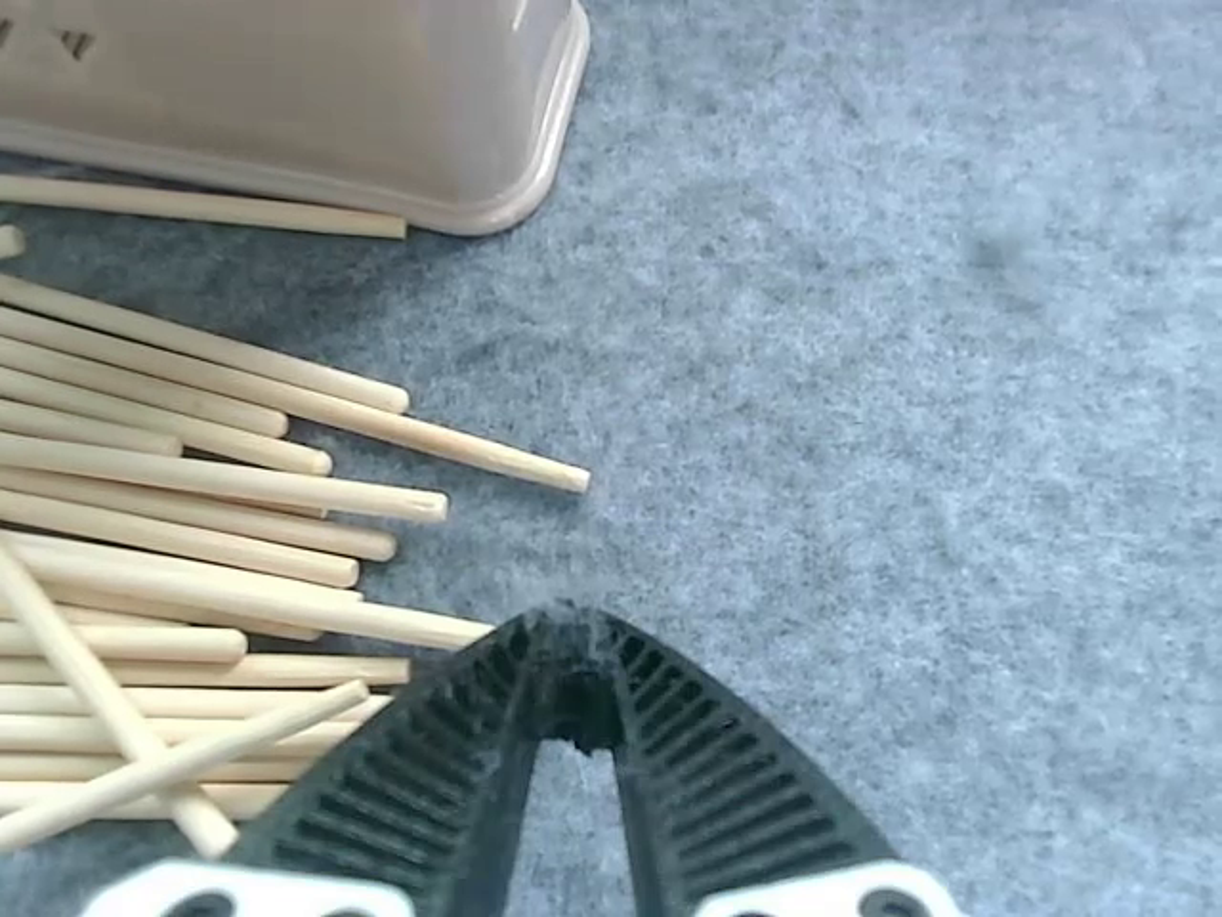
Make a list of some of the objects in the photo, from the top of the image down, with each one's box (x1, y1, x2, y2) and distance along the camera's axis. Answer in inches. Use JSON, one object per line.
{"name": "beige plastic container", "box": [0, 0, 590, 235], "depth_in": 6.2}
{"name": "wooden stick", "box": [0, 176, 407, 239], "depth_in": 7.2}
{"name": "wooden stick", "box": [0, 225, 27, 260], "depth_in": 6.6}
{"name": "wooden stick", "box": [0, 275, 409, 413], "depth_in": 6.8}
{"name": "wooden stick", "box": [0, 309, 590, 493], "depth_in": 6.5}
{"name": "wooden stick", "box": [0, 336, 288, 437], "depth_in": 6.5}
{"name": "wooden stick", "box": [0, 367, 332, 476], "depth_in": 6.4}
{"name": "wooden stick", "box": [0, 399, 183, 457], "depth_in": 6.3}
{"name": "wooden stick", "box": [0, 434, 449, 522], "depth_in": 6.1}
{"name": "wooden stick", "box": [0, 466, 397, 562], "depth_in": 6.2}
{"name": "wooden stick", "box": [0, 489, 359, 588], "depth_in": 6.1}
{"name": "wooden stick", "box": [0, 539, 237, 858], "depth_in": 5.5}
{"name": "wooden stick", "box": [44, 583, 321, 642], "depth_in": 5.9}
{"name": "wooden stick", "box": [0, 623, 248, 663], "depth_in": 5.7}
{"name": "wooden stick", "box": [0, 653, 409, 690], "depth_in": 5.9}
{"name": "wooden stick", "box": [0, 682, 369, 852], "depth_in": 5.3}
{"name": "wooden stick", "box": [0, 684, 391, 722], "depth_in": 5.7}
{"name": "wooden stick", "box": [0, 714, 359, 758], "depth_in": 5.5}
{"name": "wooden stick", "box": [0, 753, 313, 783], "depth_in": 5.5}
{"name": "wooden stick", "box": [0, 781, 288, 821], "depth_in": 5.5}

